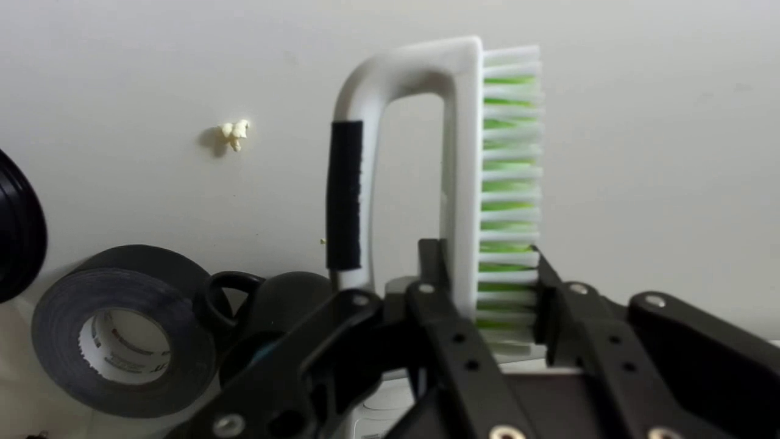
Is the breadth of the black strip seen at (342, 205) smaller than 0.8 in? True or false? true
Tell me how long the black strip seen at (342, 205) is, end to end. 1.8 in
Measure the straight-line distance from the white plastic scrubbing brush seen at (483, 81) to the black strip seen at (342, 205). 2.2 in
